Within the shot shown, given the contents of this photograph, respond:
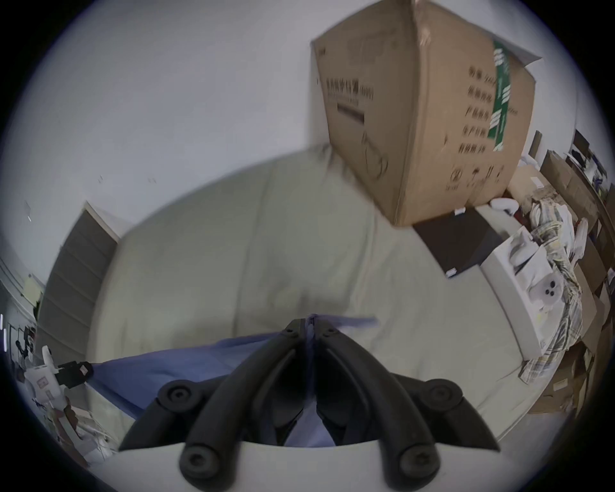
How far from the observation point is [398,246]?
1.259 feet

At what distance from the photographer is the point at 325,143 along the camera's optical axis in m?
0.783

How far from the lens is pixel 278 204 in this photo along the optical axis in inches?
21.71

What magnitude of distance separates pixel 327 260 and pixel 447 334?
0.297 meters

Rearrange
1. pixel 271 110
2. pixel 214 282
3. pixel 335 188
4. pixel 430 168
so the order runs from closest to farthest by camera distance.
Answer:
pixel 430 168 < pixel 214 282 < pixel 335 188 < pixel 271 110

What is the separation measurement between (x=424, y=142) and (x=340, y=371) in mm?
352

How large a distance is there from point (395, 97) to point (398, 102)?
0.015 meters

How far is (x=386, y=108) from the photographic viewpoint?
10.66 inches

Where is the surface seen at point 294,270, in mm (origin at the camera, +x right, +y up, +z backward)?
(-28, -54, -399)

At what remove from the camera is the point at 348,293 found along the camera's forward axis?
344mm

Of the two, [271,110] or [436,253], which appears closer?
[436,253]

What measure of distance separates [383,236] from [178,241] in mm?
670

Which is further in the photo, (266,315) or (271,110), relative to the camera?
(271,110)

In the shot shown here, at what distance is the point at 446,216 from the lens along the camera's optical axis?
40.3 cm

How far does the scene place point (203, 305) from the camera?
38.5 centimetres

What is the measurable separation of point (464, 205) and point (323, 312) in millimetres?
491

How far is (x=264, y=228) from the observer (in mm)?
499

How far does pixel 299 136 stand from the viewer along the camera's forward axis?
735mm

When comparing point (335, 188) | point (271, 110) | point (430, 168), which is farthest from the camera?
point (271, 110)

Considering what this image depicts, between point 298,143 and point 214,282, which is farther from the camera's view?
point 298,143

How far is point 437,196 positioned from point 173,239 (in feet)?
2.813

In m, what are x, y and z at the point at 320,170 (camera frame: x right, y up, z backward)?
(0.048, 0.281, -0.634)

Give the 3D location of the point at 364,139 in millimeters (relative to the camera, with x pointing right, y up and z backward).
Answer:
(154, 291, -425)
